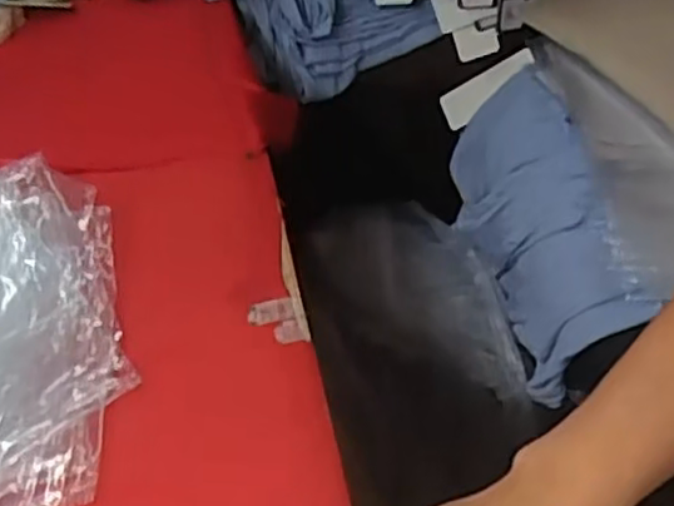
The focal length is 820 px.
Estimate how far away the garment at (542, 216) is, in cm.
83.7
